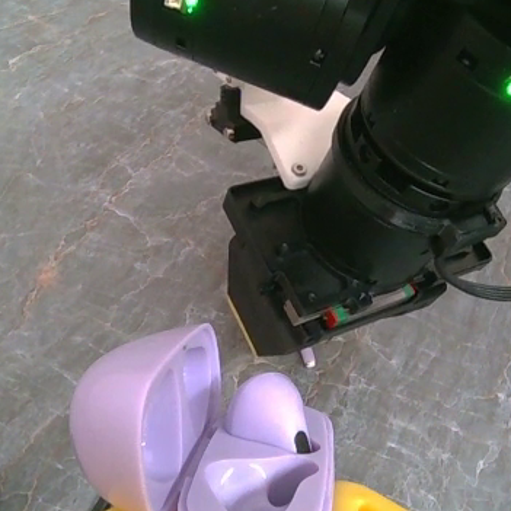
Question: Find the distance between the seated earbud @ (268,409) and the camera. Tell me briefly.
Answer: Roughly 3.5 inches.

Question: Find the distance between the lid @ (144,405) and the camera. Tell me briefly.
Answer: Roughly 2.8 inches.

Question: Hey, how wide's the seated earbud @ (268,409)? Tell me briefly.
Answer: Roughly 0.5 inches.

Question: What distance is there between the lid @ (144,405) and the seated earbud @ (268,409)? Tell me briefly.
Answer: Somewhere around 1.0 inches.

